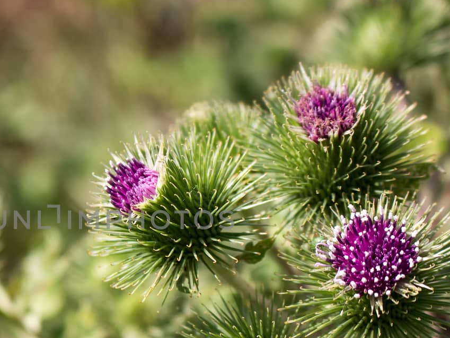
measured distance the purple floret @ (x=370, y=254) to the spiky green ball @ (x=385, y=267):
4 mm.
the spiky green ball @ (x=385, y=267) z distance from camera:
174 mm.
camera depth of the purple floret @ (x=370, y=254):
174 mm.
depth of pixel (x=387, y=178):
195 mm.
